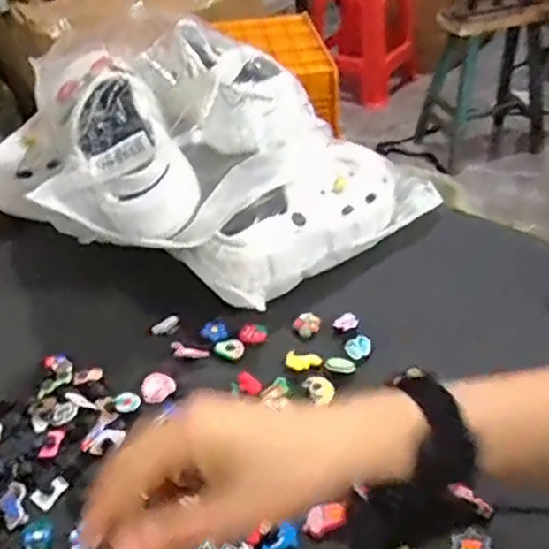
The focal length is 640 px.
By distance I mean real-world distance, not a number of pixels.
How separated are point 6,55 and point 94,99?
227.0cm

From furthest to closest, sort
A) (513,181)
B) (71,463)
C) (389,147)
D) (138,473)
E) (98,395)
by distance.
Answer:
(389,147)
(513,181)
(98,395)
(71,463)
(138,473)

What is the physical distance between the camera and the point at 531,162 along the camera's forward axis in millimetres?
2081

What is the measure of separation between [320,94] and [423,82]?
1493mm

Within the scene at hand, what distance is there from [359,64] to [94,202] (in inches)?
79.29

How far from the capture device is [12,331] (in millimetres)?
638

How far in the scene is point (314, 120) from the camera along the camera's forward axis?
66.3 centimetres

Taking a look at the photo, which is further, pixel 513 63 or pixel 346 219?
pixel 513 63

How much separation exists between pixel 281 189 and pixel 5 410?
1.055 feet

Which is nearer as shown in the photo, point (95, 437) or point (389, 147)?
point (95, 437)

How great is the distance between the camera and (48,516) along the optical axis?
469mm

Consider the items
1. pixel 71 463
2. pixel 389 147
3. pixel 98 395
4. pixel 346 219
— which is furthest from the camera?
pixel 389 147

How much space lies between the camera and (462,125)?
2.32 meters

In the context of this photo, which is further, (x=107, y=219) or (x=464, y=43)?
(x=464, y=43)

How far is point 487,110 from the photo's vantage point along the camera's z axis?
237.5 cm

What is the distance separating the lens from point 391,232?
68.1 cm

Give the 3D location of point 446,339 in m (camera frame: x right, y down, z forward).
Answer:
(0.191, 0.071, 0.704)

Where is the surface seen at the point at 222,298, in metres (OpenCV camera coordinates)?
(-0.049, 0.023, 0.599)

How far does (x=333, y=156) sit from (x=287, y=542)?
392 mm

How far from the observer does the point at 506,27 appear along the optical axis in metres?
2.10

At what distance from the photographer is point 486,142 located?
237.7cm

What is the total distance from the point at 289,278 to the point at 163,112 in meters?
0.23

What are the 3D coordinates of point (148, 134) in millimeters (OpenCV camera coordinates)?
(-114, -126, 586)
